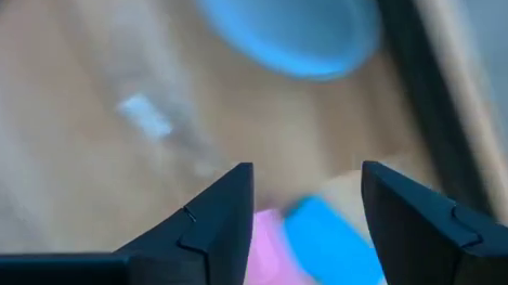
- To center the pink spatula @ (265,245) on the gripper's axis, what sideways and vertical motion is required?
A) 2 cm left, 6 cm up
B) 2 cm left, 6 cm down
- B)
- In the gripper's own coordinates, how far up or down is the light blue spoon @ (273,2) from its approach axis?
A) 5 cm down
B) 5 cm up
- B)
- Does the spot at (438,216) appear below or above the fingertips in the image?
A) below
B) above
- A)
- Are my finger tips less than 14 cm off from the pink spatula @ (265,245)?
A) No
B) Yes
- B)
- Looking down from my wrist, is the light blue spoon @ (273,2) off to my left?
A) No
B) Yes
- B)
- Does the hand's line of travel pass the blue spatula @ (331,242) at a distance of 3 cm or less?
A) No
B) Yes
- A)
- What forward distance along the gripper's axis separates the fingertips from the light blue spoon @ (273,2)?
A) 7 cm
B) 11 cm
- A)
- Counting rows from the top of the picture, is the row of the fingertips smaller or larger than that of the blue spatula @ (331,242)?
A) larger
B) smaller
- B)
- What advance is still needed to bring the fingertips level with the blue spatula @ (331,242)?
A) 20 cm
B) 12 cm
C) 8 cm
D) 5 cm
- D)
